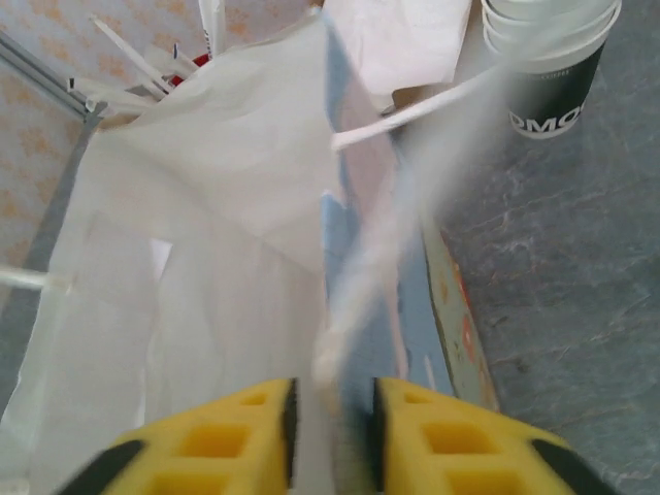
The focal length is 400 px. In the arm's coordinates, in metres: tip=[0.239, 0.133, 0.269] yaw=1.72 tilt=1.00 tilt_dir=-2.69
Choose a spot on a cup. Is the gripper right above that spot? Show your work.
Cup: pixel (553, 81)
Where the gripper would land: (480, 433)
Error right in the image ≈ 0.103 m
Error up in the image ≈ 0.237 m
Image right, in the arm's axes = (cos(yaw), sin(yaw)) = (cos(1.72), sin(1.72)) = (-0.149, 0.989)
Image up, in the arm's axes = (-sin(yaw), cos(yaw)) = (-0.989, -0.149)
Move = error right * image right + error up * image up = 0.103 * (-0.149, 0.989) + 0.237 * (-0.989, -0.149) = (-0.250, 0.067) m
New position = tip + move = (0.239, 0.133) + (-0.250, 0.067) = (-0.011, 0.200) m
Distance to move = sqrt((-0.250)^2 + 0.067^2) = 0.259 m
Lined up (within 0.02 m)? 0.259 >= 0.02, so no
